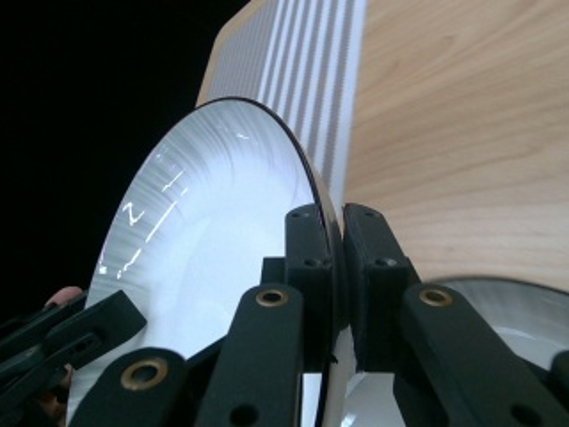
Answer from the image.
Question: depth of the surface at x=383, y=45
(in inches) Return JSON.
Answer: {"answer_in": 11.6}

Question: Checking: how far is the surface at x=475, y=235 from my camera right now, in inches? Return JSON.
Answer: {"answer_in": 7.5}

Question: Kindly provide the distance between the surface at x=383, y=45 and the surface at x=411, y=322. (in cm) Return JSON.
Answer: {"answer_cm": 28.0}

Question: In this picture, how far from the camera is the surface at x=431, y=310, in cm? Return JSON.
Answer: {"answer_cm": 6.5}

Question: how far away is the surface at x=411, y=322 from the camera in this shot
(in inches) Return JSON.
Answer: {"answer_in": 2.6}

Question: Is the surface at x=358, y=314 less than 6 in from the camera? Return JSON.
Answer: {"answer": true}

